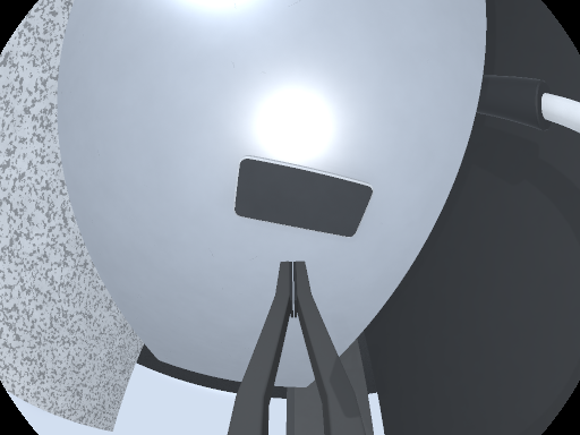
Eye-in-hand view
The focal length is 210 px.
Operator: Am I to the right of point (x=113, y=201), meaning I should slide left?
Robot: yep
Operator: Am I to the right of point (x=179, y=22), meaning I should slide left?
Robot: yep
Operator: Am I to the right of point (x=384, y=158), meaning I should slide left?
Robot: nope
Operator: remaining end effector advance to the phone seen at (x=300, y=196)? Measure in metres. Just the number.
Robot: 0.096
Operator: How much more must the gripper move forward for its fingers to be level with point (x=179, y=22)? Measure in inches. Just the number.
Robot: 4.1
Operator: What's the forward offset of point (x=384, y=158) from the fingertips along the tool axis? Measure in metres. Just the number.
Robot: 0.103
